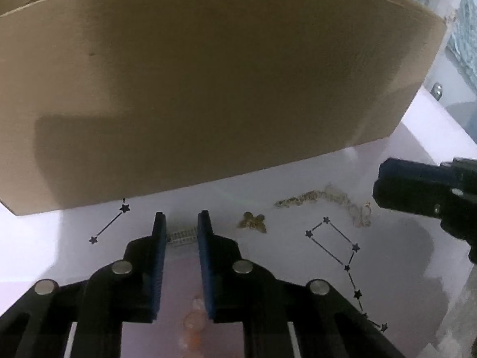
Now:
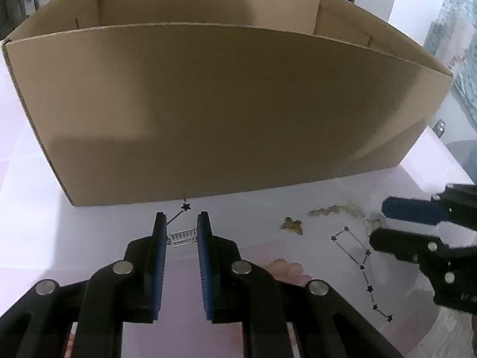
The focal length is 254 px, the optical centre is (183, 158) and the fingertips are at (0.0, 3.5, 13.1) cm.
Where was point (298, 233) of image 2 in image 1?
[261, 231]
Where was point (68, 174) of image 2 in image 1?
[0, 181]
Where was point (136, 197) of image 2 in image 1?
[81, 200]
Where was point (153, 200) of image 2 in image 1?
[99, 202]
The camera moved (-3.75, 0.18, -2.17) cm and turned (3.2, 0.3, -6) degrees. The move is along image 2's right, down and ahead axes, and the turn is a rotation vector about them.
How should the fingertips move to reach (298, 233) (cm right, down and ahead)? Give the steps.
In image 1: (261, 231)
Lens distortion: too large to triangulate
Estimated depth ≈ 14.8 cm
Right of the camera ≈ 7.5 cm
Down from the camera ≈ 4.8 cm
Offset = (right, down, depth) - fingertips = (7.5, 4.8, 14.8) - (0.0, 3.5, 13.1) = (7.5, 1.3, 1.7) cm
Would the fingertips close on that exact spot? no
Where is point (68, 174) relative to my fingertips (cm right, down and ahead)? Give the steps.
In image 1: (0, 181)
Lens distortion: too large to triangulate
Estimated depth ≈ 12.7 cm
Right of the camera ≈ -6.2 cm
Down from the camera ≈ 0.8 cm
Offset = (right, down, depth) - fingertips = (-6.2, 0.8, 12.7) - (0.0, 3.5, 13.1) = (-6.2, -2.7, -0.4) cm
Would the fingertips close on that exact spot? no
